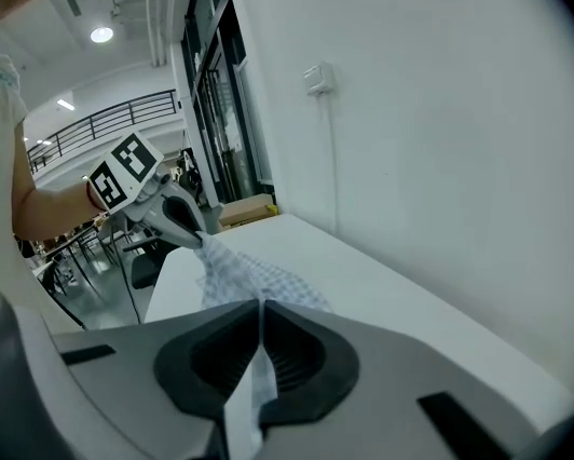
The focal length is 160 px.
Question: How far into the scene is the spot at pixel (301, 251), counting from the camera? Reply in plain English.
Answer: The spot at pixel (301, 251) appears at a camera distance of 50.2 centimetres.

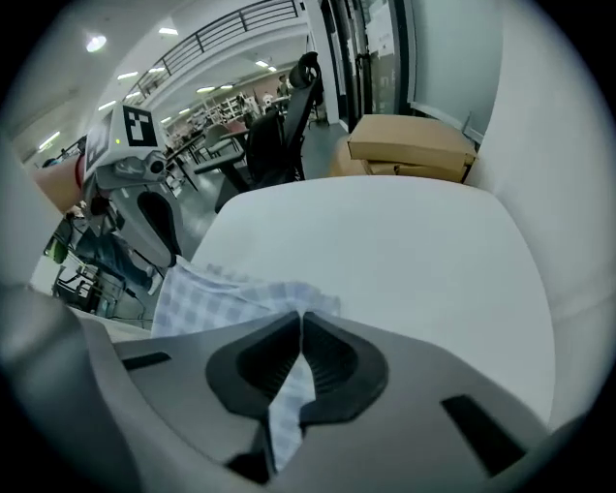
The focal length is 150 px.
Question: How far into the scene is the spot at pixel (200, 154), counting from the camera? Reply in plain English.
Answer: The spot at pixel (200, 154) appears at a camera distance of 269.3 centimetres.

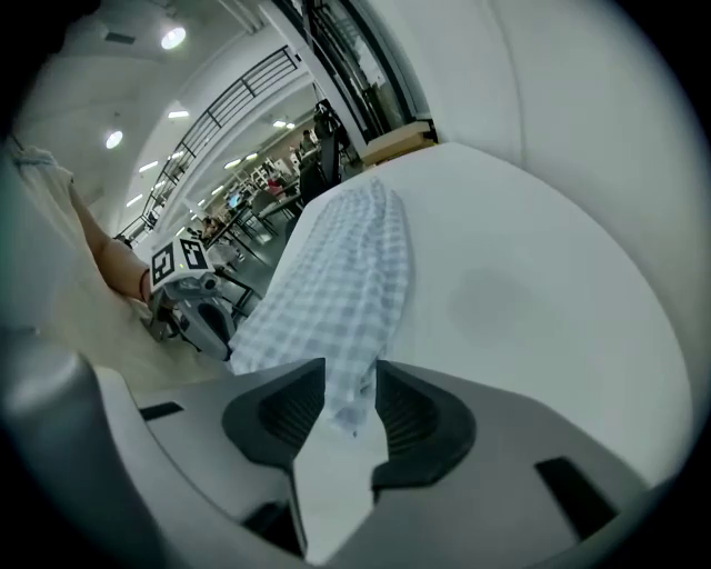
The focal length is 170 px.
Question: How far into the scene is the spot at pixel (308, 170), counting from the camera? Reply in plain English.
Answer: The spot at pixel (308, 170) appears at a camera distance of 102.1 centimetres.

